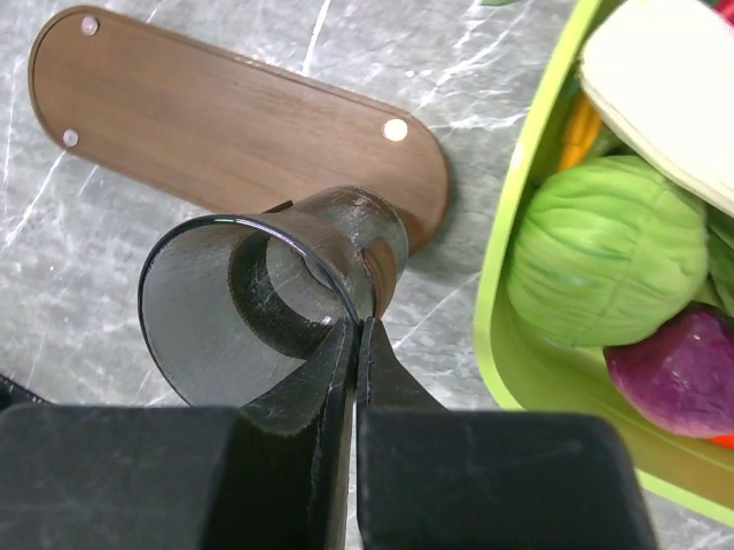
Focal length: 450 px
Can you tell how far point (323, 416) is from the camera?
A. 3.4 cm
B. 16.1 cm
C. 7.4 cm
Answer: C
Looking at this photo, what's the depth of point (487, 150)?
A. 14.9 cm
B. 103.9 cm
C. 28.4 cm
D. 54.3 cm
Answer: C
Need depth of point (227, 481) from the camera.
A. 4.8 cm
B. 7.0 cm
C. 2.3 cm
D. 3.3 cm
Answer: D
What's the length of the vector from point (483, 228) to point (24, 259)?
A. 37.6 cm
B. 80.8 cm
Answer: A
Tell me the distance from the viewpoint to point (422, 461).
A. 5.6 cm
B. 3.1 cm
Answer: B
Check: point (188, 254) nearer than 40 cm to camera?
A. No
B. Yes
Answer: B
